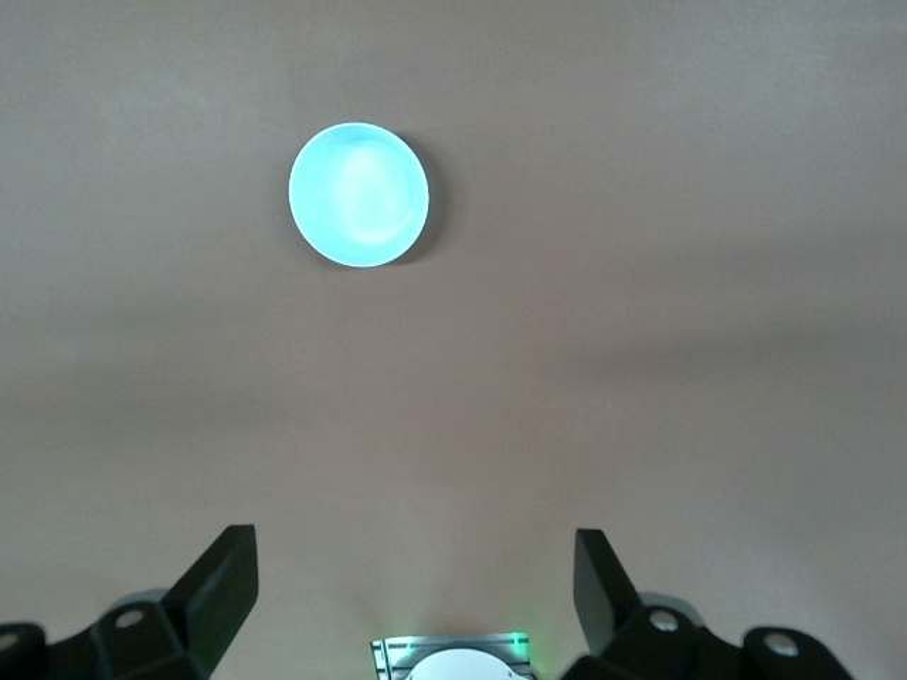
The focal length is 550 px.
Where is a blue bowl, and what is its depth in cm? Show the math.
Position in the image: (357, 177)
Endpoints: (359, 123), (359, 267)
Size in pixels = 267 - 123 = 144 px
Real size ≈ 12.3 cm
Distance from the camera = focal length × real size / size in pixels = 550 × 12.3 / 144 = 47.0 cm
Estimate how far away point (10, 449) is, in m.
0.61
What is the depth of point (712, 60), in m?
0.46
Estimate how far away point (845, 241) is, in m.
0.51
